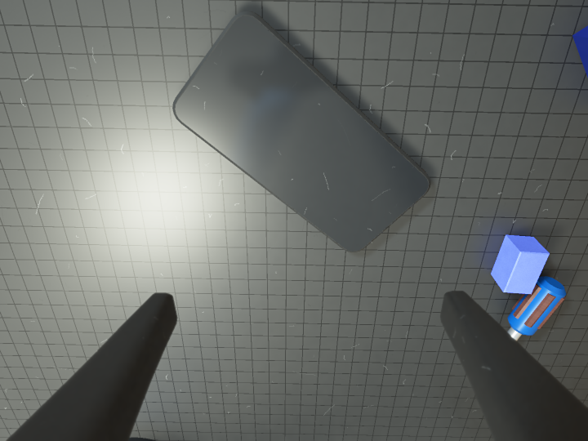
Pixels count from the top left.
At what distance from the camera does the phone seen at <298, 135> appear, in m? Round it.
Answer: Depth: 0.24 metres.
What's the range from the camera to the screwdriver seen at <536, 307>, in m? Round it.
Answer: 0.29 metres or so.
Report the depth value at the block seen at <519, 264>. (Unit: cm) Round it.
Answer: Looks like 26 centimetres.
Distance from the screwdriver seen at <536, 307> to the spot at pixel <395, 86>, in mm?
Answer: Around 185 millimetres.
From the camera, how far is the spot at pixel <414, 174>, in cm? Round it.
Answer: That's 25 centimetres.
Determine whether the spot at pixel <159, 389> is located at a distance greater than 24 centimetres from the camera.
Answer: yes
